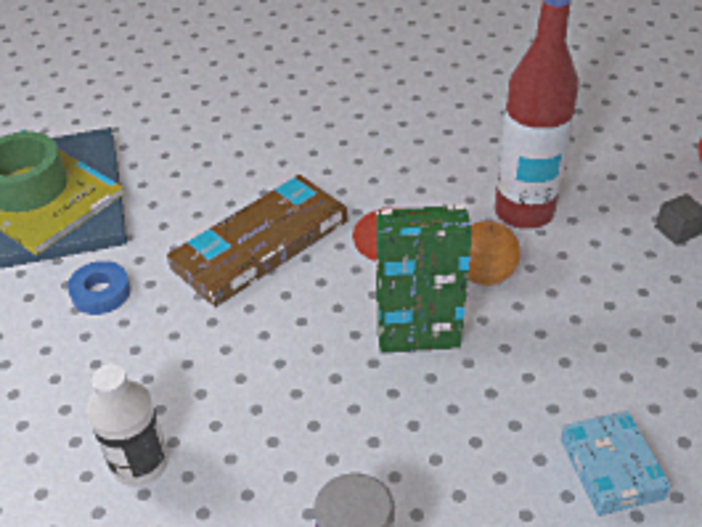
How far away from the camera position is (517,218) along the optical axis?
43.76 inches

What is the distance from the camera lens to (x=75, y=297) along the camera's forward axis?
1033mm

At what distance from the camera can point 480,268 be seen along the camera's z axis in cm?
101.2

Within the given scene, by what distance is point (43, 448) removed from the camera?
90.8 centimetres

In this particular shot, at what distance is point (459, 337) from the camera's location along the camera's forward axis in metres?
0.974

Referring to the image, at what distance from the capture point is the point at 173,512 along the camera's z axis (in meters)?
0.852

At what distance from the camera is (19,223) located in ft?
3.639

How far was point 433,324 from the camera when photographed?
3.136 feet
